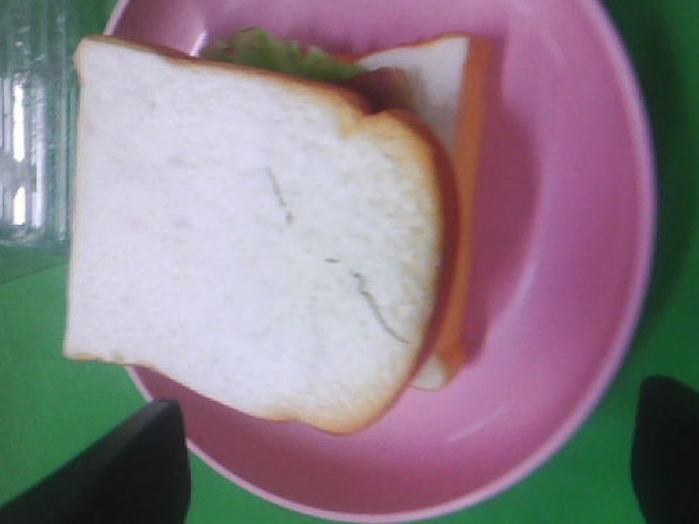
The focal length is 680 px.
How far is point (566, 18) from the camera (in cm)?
18.6
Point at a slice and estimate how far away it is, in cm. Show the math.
Position in the image: (259, 252)
Endpoints: (214, 398), (282, 76)
Size in pixels = √((282 − 214)² + (398 − 76)²) = 329 px
Physical size ≈ 9.7 cm
Distance from the camera = focal length × physical size / size in pixels = 680 × 9.7 / 329 = 20.0 cm
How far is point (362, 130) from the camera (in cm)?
17.7
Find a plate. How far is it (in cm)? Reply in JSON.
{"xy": [566, 197], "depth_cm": 20.9}
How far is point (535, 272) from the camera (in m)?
0.22
